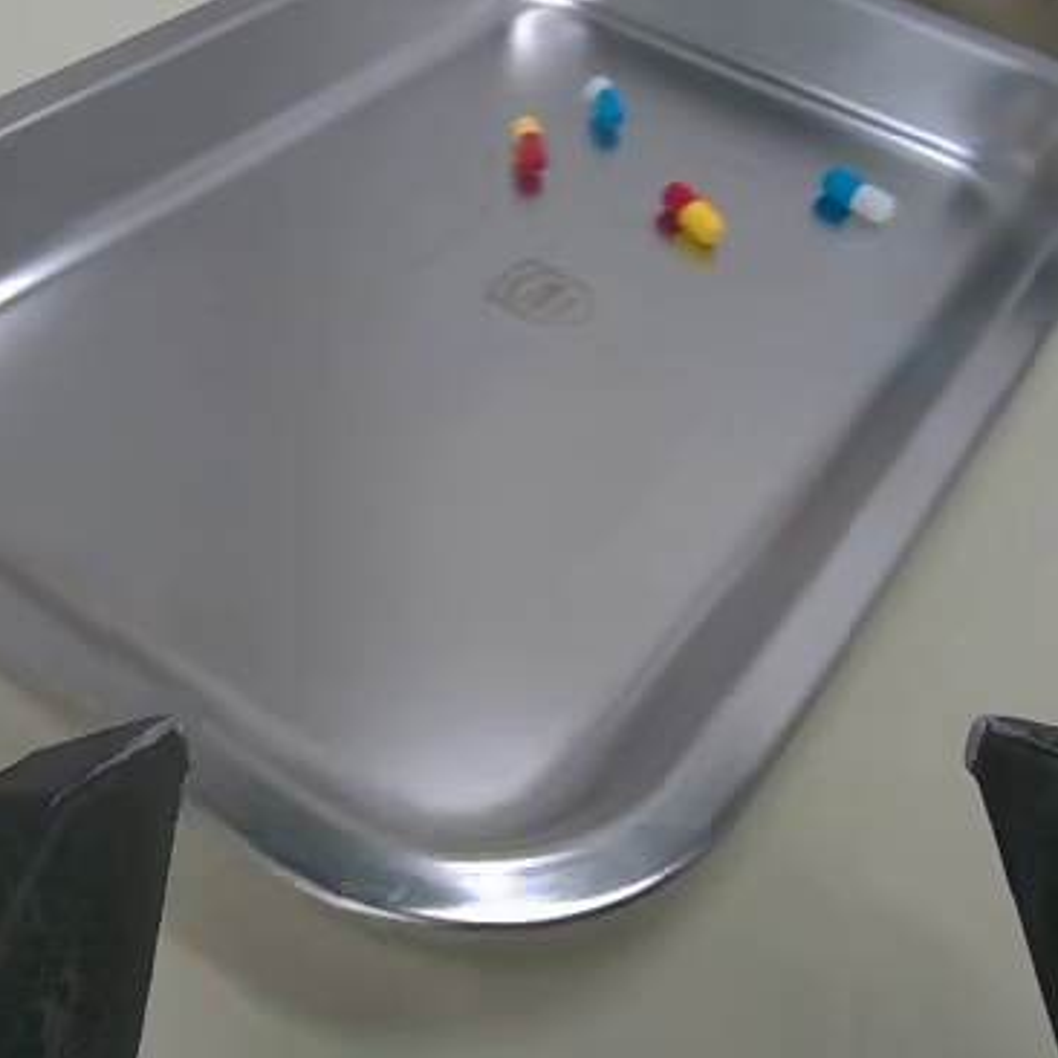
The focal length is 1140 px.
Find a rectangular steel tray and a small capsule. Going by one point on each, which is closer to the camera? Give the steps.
Rectangular steel tray: pixel (111, 435), depth: about 22.0 cm
Small capsule: pixel (842, 189), depth: about 28.9 cm
Comparison: 22.0 < 28.9
Answer: rectangular steel tray
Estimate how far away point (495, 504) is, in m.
0.218
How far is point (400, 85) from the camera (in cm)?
31.3
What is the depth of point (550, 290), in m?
0.261
